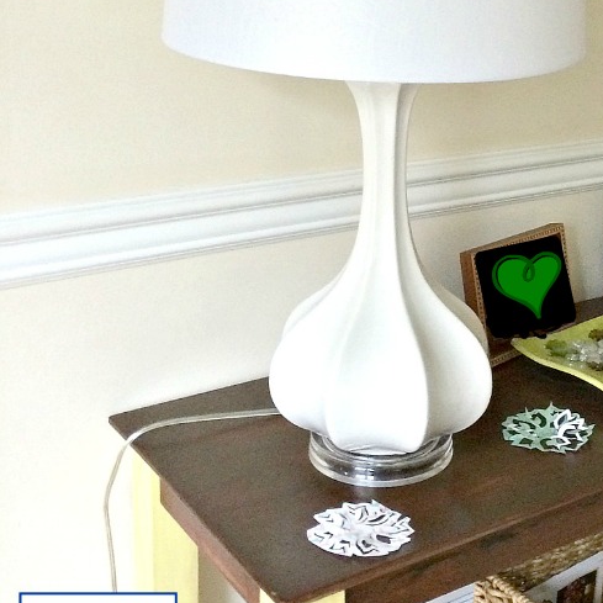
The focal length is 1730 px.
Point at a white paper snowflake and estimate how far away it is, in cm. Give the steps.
Pixel: (360, 530)
Endpoints: (308, 530), (413, 529)
Size in the image = √((413 − 308)² + (530 − 529)²) = 105 px
Actual size ≈ 10.2 cm
Depth = focal length × actual size / size in the image = 1730 × 10.2 / 105 = 168.1 cm
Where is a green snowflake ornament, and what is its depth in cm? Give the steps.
Pixel: (548, 429)
Endpoints: (501, 428), (592, 430)
Size in the image = √((592 − 501)² + (430 − 428)²) = 91 px
Actual size ≈ 9.9 cm
Depth = focal length × actual size / size in the image = 1730 × 9.9 / 91 = 188.2 cm
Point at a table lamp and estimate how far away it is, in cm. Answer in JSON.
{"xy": [380, 5], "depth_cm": 152.1}
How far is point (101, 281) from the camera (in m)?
1.86
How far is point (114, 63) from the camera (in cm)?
182.8
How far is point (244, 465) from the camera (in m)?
1.79
